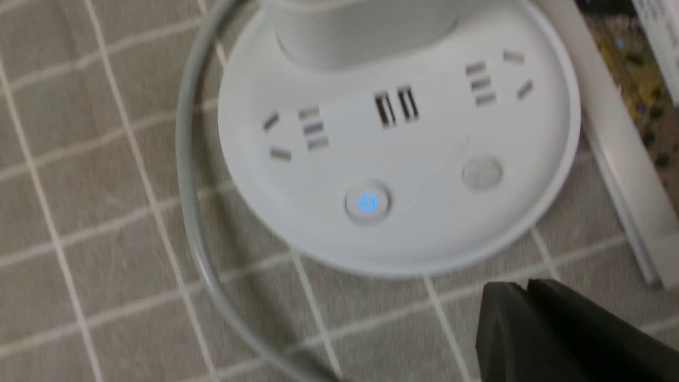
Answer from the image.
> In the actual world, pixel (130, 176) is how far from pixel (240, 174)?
6.0 cm
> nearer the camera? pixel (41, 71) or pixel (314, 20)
pixel (314, 20)
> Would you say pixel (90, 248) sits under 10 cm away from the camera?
nope
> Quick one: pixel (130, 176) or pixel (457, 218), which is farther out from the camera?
pixel (130, 176)
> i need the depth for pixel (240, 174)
17.8 cm
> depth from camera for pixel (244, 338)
18.9 cm
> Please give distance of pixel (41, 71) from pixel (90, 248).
8.2 cm
